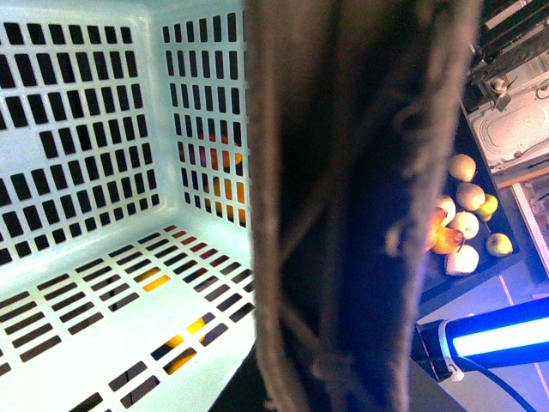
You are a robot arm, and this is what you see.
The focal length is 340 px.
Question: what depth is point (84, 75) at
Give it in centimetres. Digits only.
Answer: 26.0

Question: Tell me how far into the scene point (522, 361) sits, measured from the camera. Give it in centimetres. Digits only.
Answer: 31.1

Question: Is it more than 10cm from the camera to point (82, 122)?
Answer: Yes

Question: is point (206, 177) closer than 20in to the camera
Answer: Yes

